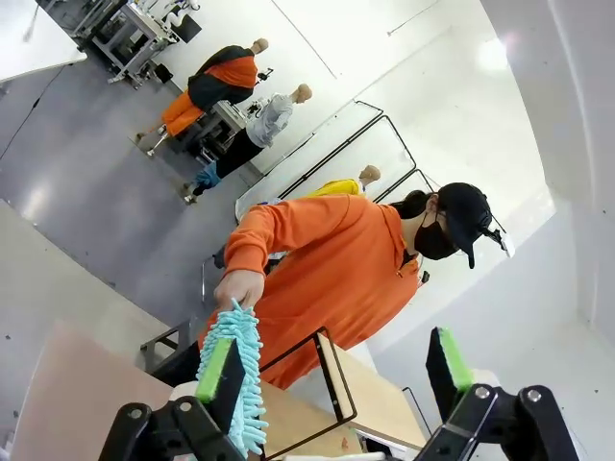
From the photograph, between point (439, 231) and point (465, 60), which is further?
point (465, 60)

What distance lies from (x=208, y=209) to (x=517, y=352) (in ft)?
11.76

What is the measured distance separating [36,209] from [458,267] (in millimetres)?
2785

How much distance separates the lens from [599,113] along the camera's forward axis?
1.32m

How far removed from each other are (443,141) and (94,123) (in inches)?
151.75

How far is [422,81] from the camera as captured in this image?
4959 mm

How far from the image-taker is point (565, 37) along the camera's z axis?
1198 millimetres

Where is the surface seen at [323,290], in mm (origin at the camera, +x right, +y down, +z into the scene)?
(23, 110, 898)

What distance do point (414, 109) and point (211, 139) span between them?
2970 millimetres

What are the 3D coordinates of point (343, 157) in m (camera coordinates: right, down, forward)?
(0.336, -1.060, 3.926)

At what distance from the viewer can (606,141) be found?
1.38 m

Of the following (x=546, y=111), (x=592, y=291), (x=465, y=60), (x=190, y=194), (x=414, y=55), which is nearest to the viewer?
(x=546, y=111)

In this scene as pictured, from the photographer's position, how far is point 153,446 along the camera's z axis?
8.6 centimetres

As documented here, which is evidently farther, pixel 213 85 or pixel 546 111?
pixel 213 85

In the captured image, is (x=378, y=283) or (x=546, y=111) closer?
(x=378, y=283)

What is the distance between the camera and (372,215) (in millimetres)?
909

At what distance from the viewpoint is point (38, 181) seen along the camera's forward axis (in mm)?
1763

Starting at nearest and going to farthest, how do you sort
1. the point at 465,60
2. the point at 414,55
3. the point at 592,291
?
the point at 592,291
the point at 465,60
the point at 414,55

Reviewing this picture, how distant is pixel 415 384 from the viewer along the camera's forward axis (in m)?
2.62

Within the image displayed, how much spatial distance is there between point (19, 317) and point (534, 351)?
404.3 centimetres

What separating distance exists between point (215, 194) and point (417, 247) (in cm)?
374.0

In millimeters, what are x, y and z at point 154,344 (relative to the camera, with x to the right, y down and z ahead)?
(-920, 552, 1797)

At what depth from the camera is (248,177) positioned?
556.9 cm
